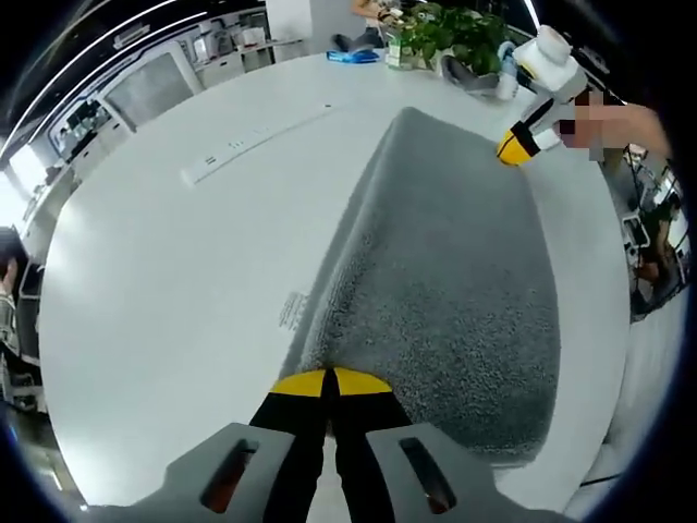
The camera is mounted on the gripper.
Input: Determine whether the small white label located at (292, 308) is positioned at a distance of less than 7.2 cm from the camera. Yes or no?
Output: no
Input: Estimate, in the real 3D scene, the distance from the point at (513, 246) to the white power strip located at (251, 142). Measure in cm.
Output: approx 32 cm
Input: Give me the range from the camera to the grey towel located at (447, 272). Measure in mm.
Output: Close to 138 mm.
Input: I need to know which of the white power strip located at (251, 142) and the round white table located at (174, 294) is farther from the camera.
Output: The white power strip lies farther out.
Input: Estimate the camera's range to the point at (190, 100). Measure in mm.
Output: I'd estimate 472 mm.
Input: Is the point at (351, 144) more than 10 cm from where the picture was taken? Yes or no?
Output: yes
